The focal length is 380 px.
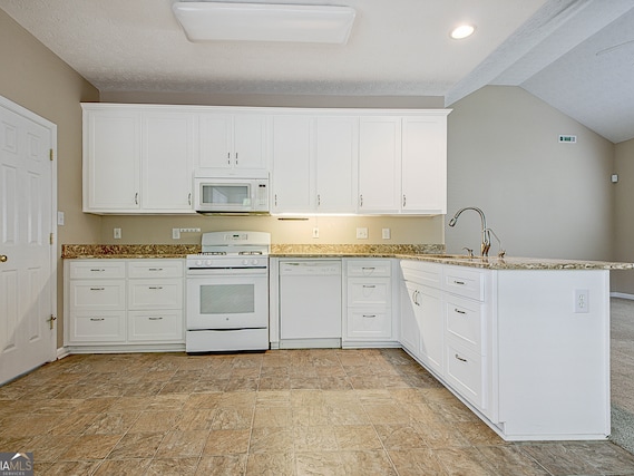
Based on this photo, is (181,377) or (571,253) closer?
(181,377)

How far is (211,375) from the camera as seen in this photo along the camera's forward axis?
300cm

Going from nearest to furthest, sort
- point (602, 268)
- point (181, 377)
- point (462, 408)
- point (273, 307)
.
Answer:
1. point (602, 268)
2. point (462, 408)
3. point (181, 377)
4. point (273, 307)

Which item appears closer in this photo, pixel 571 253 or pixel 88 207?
pixel 88 207

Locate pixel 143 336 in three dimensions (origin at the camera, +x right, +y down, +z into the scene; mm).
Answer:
(-1643, 927, 3620)

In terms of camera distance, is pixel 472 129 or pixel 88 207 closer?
pixel 88 207

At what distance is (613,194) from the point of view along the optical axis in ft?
23.1

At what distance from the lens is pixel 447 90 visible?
4.25 m

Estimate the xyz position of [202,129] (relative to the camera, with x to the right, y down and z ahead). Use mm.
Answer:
(-1169, -1101, 3900)

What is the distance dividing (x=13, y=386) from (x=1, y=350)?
27 cm

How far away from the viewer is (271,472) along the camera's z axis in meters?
1.72

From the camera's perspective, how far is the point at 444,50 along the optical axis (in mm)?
3316

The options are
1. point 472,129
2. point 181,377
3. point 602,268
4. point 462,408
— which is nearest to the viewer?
point 602,268

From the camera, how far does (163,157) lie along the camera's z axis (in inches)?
152

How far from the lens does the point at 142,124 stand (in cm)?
386

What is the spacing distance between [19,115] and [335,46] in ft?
8.31

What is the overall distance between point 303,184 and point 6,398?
9.52ft

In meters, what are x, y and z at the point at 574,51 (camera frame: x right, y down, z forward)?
(3.64, -2.63, 5.39)

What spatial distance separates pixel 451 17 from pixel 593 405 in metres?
2.66

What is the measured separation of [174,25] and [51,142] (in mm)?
1503

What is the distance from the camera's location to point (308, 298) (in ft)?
12.1

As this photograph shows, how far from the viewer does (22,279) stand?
295 centimetres

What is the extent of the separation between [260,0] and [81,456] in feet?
9.37
